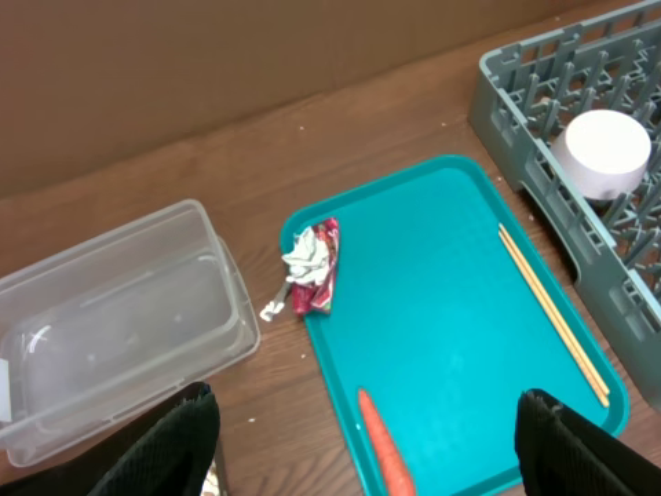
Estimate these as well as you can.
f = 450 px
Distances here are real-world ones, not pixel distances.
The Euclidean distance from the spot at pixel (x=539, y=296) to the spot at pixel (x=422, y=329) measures 15.0 centimeters.
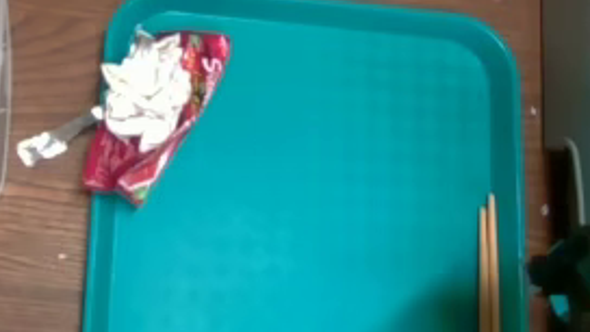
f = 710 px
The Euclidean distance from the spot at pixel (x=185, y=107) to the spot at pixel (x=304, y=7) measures 12.4 centimeters.
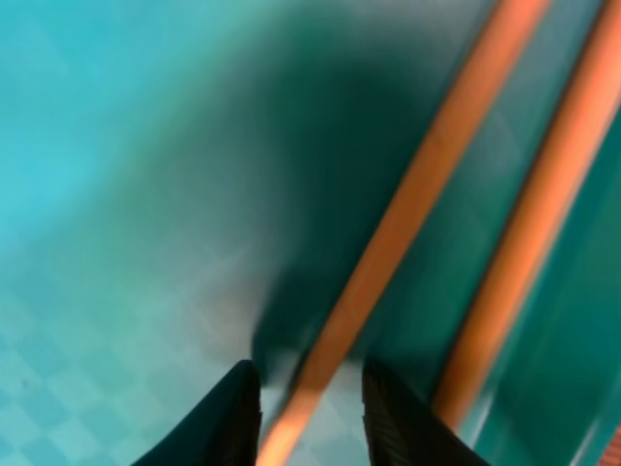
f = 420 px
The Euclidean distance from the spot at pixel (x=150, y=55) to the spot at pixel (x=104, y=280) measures 5.2 centimeters.
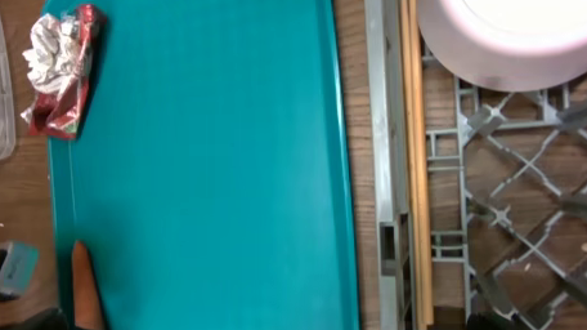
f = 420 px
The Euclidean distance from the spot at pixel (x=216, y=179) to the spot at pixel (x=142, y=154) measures 8.4 centimeters.
